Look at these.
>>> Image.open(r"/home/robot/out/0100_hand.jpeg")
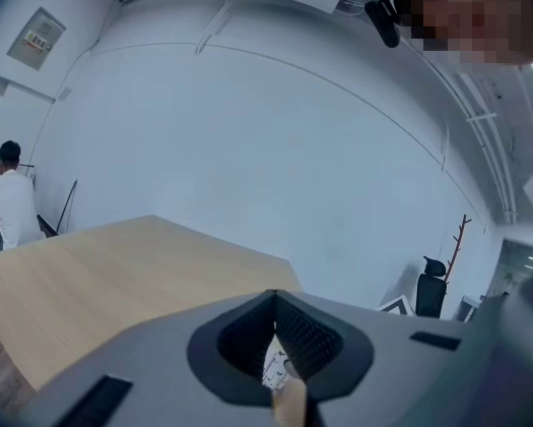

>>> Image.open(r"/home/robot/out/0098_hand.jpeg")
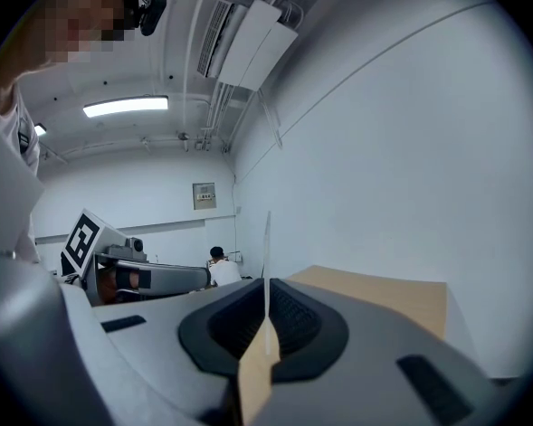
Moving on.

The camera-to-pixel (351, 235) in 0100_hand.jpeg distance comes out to 99.1 centimetres.
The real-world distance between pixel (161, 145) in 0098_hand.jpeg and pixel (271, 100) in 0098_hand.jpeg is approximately 239.1 centimetres.
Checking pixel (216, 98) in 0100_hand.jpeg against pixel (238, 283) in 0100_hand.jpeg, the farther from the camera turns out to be pixel (216, 98) in 0100_hand.jpeg.
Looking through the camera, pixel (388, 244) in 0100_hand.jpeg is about 102.2 centimetres away.
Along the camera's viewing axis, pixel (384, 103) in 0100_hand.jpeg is 90.4 centimetres out.
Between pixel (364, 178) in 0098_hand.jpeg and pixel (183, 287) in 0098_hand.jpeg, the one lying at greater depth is pixel (364, 178) in 0098_hand.jpeg.
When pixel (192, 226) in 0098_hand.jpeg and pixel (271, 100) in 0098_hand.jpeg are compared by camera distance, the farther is pixel (192, 226) in 0098_hand.jpeg.
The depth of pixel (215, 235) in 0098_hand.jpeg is 267.1 centimetres.
